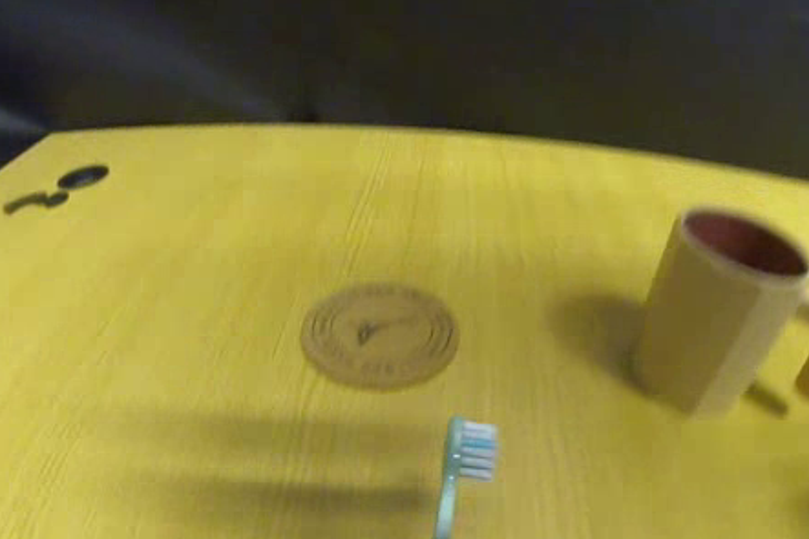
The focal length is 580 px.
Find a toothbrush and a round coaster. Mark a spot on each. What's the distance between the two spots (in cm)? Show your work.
Toothbrush: at (461, 457), depth ≈ 18.0 cm
Round coaster: at (377, 335), depth ≈ 34.5 cm
Difference across the image ≈ 6.4 cm
Depth difference = 34.5 - 18.0 = 16.5 cm
Distance = sqrt(difference across the image^2 + depth difference^2) = sqrt(6.4^2 + 16.5^2) = 17.7 cm
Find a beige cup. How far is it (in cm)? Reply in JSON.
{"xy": [722, 307], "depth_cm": 25.3}
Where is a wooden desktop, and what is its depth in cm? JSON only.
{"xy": [48, 507], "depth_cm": 22.0}
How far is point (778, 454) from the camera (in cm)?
28.5
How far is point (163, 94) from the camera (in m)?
0.520
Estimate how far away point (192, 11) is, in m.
0.439
